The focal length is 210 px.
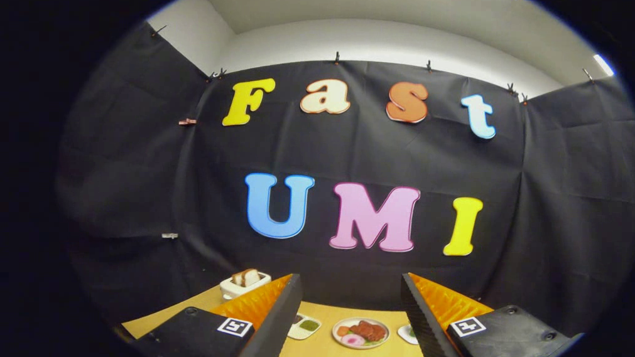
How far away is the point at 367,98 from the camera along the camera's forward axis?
2.673 feet

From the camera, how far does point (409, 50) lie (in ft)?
2.877

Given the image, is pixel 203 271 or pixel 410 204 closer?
pixel 410 204

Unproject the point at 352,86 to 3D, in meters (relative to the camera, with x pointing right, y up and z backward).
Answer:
(0.136, 0.482, -0.837)

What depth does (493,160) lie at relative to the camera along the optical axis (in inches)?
25.73

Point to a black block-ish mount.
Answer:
[507, 337]

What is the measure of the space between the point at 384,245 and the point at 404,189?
268 millimetres

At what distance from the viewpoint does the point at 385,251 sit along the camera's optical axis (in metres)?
0.736

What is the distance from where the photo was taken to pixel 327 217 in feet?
2.646

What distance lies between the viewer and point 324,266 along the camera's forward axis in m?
0.792

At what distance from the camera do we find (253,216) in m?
0.896

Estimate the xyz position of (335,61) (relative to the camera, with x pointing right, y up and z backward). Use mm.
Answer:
(55, 681, -884)

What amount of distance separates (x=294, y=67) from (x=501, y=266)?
1.562 metres

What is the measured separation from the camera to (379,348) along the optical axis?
0.405m

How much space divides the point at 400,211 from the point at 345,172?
275 mm

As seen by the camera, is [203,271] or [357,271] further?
[203,271]

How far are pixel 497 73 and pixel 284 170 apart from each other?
141.3 centimetres

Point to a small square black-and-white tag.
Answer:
(466, 325)
